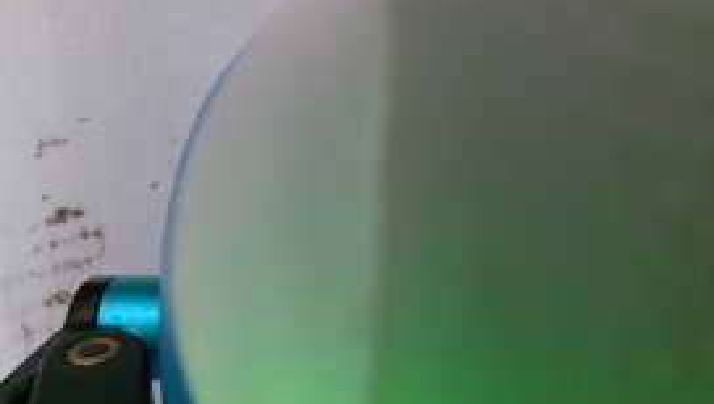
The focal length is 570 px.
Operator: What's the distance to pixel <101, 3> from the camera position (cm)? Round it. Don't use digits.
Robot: twenty-seven centimetres
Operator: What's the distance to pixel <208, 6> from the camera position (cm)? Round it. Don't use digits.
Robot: twenty-seven centimetres
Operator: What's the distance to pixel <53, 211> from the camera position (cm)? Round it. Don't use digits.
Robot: twenty-four centimetres
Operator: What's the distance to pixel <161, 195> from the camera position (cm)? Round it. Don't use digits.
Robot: twenty-four centimetres
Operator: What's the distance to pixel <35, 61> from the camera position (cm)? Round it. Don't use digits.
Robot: twenty-six centimetres
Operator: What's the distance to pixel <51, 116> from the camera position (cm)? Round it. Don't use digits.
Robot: twenty-five centimetres
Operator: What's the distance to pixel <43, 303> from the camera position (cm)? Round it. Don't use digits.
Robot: twenty-three centimetres
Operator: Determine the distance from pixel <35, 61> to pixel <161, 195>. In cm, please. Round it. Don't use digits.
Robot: nine centimetres
